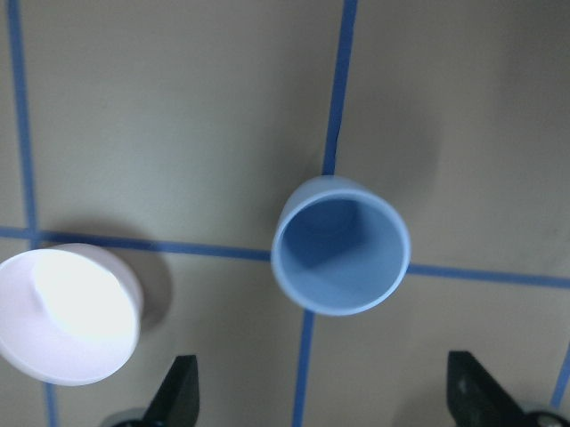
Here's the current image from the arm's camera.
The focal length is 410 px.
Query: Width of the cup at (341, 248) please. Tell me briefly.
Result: Edge to edge, the cup at (341, 248) spans 80 mm.
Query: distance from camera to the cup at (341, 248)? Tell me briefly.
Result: The z-distance from the camera to the cup at (341, 248) is 324 mm.
